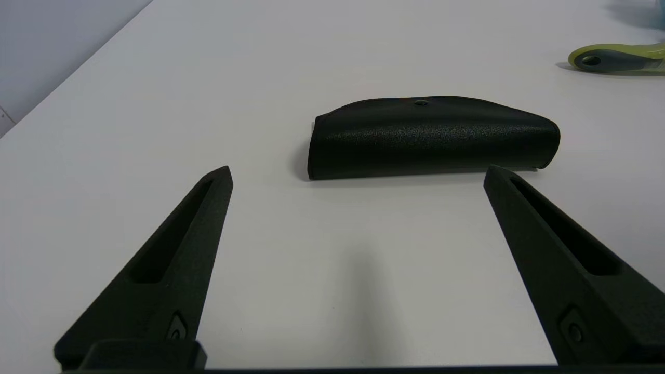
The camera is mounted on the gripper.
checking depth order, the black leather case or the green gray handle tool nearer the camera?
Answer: the black leather case
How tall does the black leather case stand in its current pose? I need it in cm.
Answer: roughly 3.9 centimetres
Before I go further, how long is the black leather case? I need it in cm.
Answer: roughly 16.8 centimetres
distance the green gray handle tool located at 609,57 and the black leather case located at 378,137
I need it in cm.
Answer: roughly 29.4 centimetres
